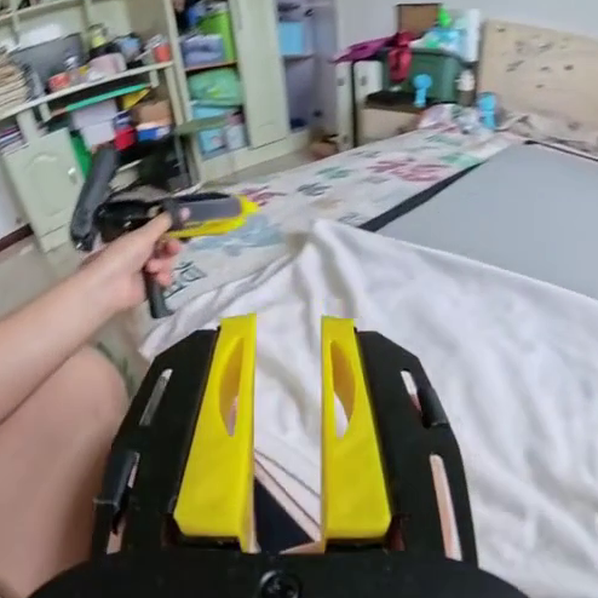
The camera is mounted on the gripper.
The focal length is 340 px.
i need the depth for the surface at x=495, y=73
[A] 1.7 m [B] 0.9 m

A

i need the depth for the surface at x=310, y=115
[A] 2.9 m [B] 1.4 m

A

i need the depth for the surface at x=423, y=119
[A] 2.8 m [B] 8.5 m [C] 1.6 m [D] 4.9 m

C

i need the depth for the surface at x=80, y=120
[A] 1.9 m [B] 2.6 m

A

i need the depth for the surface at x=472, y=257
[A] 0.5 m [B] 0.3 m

A

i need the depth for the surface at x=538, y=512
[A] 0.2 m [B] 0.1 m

A

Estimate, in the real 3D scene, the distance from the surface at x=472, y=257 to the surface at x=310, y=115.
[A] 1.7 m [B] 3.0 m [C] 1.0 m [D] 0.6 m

B

